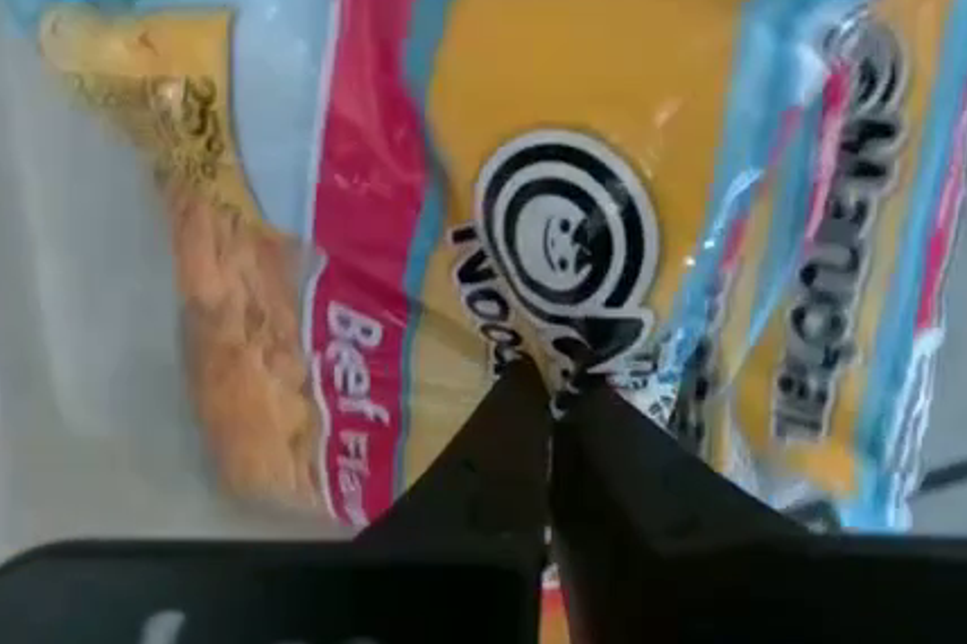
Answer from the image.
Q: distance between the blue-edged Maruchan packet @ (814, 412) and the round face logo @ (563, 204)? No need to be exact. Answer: ~4 in
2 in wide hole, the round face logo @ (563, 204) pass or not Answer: yes
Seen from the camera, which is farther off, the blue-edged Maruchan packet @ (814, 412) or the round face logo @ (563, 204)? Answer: the blue-edged Maruchan packet
